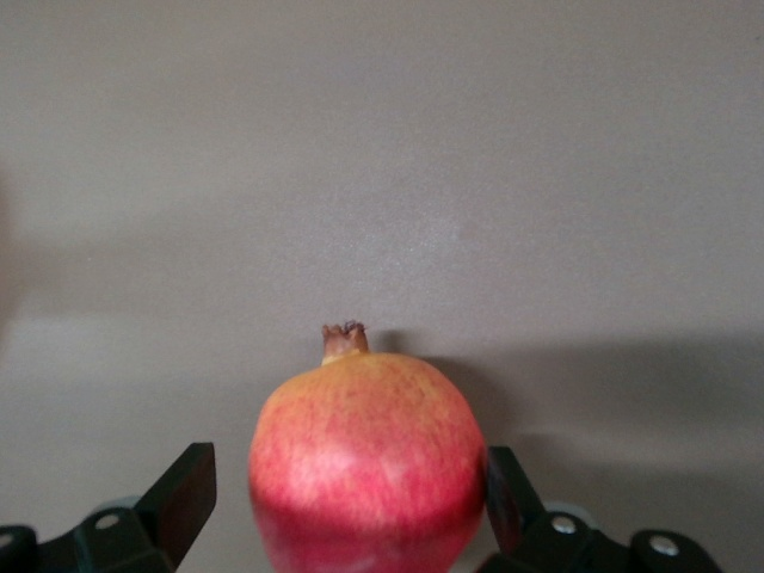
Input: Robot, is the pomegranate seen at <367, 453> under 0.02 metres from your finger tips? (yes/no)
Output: no
